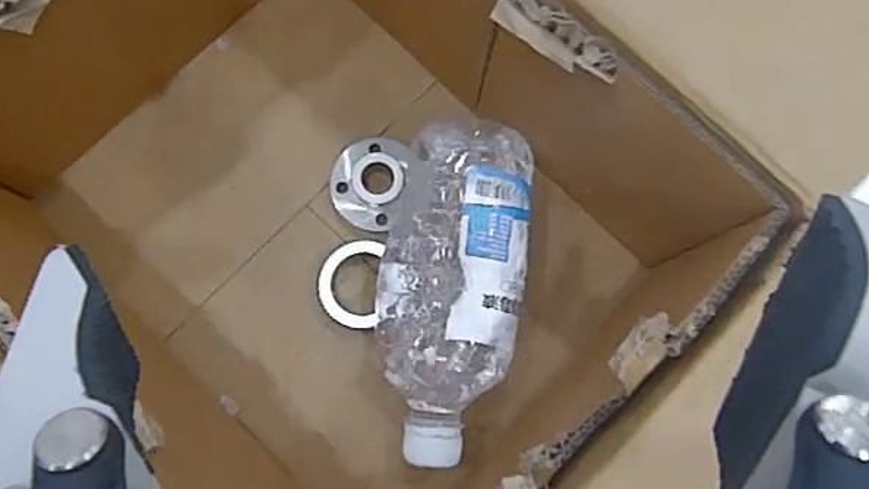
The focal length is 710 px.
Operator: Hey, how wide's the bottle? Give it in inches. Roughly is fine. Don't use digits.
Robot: three inches
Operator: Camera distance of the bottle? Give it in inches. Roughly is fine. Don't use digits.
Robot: fourteen inches
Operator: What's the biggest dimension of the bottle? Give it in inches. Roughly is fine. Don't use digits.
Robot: seven inches
